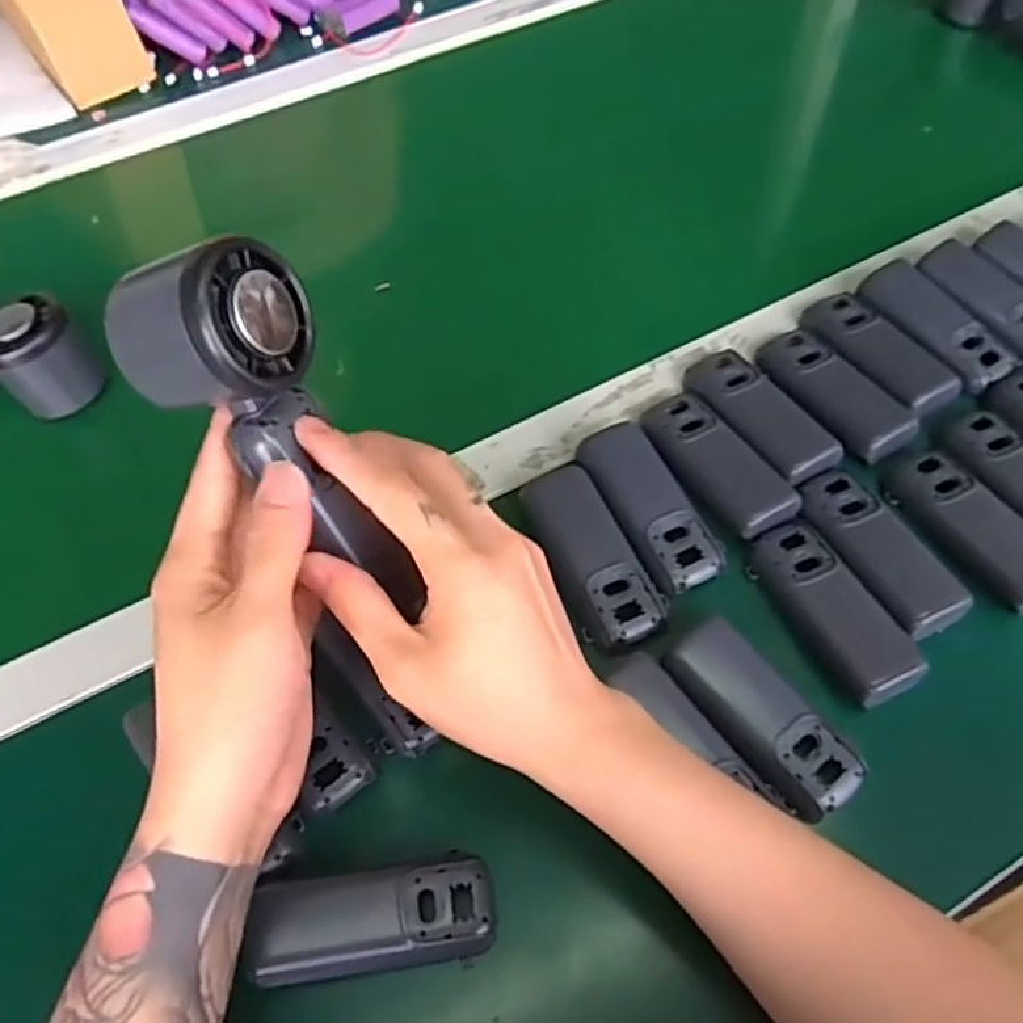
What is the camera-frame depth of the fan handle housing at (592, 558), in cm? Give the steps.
Edge pixels: (537, 478), (641, 644)
Physical span across the line of sight: about 10.6 cm
Apparent span = sqrt((641 - 537)^2 + (644 - 478)^2) = 196 px
Focal length: about 830 px
Distance = focal length * physical span / apparent span = 830 * 10.6 / 196 = 44.9 cm
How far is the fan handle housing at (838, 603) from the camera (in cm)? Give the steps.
Edge pixels: (761, 537), (900, 693)
Physical span across the line of sight: about 10.9 cm
Apparent span = sqrt((900 - 761)^2 + (693 - 537)^2) = 209 px
Distance = focal length * physical span / apparent span = 830 * 10.9 / 209 = 43.3 cm
